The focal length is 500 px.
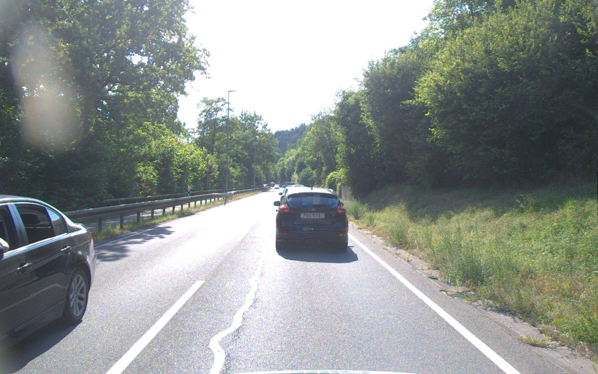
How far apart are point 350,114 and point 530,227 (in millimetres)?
22835

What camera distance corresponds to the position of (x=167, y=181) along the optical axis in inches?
1483

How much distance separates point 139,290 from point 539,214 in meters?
8.72

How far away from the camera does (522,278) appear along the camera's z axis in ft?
25.6

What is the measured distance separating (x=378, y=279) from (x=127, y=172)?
23.7 meters

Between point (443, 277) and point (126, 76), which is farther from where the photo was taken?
point (126, 76)

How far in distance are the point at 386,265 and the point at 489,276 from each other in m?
2.25

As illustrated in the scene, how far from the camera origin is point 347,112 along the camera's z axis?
34695mm

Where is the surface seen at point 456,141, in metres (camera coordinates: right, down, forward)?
(5.53, -1.46, 18.18)

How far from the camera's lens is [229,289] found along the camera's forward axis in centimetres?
756

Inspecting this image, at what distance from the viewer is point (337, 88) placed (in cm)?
3588

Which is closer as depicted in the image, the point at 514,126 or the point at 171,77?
the point at 514,126

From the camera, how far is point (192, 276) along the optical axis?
8491 mm

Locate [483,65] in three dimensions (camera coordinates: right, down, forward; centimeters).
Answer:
(556, -348, 1557)

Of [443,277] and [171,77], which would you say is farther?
[171,77]

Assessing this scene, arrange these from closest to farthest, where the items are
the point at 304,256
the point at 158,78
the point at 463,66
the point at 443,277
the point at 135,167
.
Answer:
the point at 443,277, the point at 304,256, the point at 463,66, the point at 158,78, the point at 135,167

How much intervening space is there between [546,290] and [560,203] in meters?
5.12

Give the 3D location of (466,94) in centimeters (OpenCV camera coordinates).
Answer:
(545, -286, 1687)

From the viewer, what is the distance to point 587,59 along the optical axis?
13822mm

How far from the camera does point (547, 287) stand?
7.17m

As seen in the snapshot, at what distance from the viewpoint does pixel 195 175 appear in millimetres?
44674

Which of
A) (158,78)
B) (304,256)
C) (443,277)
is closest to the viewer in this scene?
(443,277)

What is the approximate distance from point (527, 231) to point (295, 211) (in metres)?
5.06
